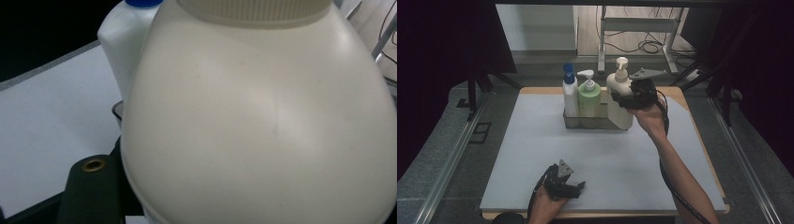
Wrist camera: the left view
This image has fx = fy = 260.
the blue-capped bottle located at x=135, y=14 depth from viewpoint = 22 cm.
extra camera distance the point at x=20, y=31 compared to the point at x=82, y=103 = 57 cm.
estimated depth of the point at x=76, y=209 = 7 cm.
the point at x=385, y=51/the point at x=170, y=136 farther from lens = The point at x=385, y=51.
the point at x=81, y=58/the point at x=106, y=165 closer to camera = The point at x=106, y=165.
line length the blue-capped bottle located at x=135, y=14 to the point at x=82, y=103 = 26 cm.
